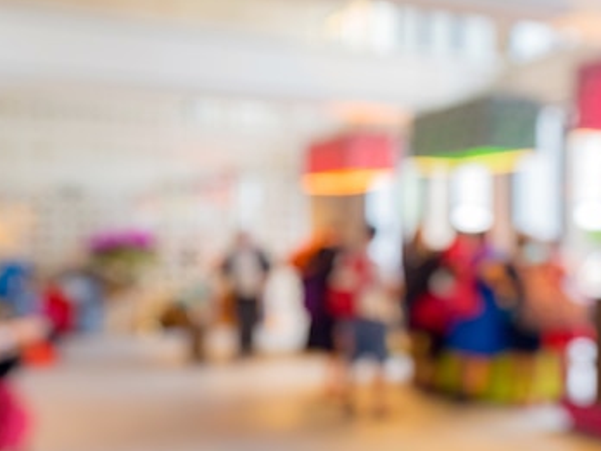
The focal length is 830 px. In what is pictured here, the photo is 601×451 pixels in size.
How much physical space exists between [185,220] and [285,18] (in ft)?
11.6

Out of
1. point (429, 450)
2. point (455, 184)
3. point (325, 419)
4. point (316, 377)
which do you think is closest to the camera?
point (429, 450)

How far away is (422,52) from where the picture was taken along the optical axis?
9608mm

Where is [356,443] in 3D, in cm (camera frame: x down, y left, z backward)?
(147, -38, -556)

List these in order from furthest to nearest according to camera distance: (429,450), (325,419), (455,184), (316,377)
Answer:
(455,184) > (316,377) > (325,419) > (429,450)

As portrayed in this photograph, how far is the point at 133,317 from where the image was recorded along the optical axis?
510 inches

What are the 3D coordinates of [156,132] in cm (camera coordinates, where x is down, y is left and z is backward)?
(-140, 215, -1292)

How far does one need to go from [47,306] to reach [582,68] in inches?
327

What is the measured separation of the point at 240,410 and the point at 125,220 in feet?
22.4

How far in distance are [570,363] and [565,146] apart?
2990 millimetres

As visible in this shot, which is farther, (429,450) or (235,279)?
(235,279)

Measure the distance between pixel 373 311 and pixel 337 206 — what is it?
806 cm

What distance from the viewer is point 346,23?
13.5 m

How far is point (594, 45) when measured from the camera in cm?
801

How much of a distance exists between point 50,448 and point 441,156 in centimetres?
409

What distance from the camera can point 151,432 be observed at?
6101 mm

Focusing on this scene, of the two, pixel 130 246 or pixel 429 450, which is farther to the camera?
pixel 130 246

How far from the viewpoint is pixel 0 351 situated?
461cm

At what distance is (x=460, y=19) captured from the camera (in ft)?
37.5

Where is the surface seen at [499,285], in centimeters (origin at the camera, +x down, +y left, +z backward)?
(49, -162, -662)

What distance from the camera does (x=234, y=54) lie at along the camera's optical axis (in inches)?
350

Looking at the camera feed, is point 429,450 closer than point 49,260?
Yes

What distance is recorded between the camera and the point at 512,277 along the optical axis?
21.7 feet
